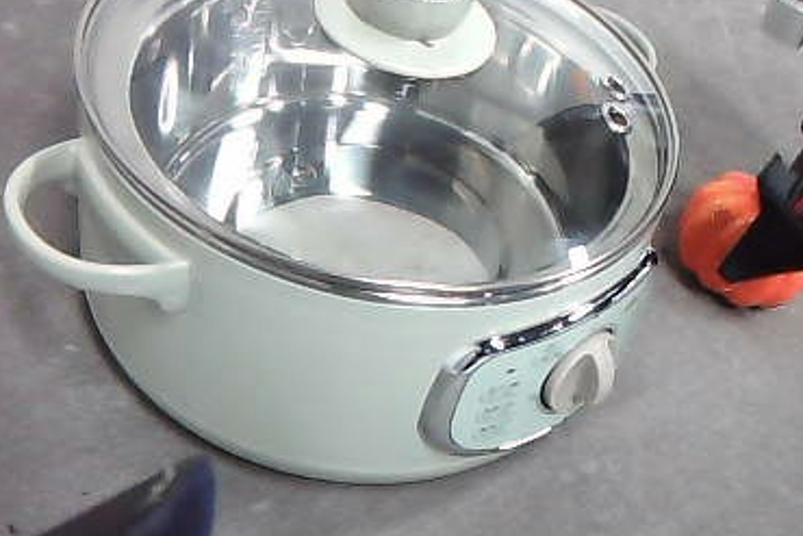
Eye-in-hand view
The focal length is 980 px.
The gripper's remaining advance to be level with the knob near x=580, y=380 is 24.7 centimetres.
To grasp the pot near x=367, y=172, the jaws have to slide left.
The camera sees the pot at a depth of 53.7 centimetres.
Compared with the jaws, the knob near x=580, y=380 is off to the right.
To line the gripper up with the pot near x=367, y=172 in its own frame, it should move 9.9 centimetres to the left and 5.9 centimetres down.
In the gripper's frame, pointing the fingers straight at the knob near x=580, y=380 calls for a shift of 1.3 centimetres to the right and 10.6 centimetres down.
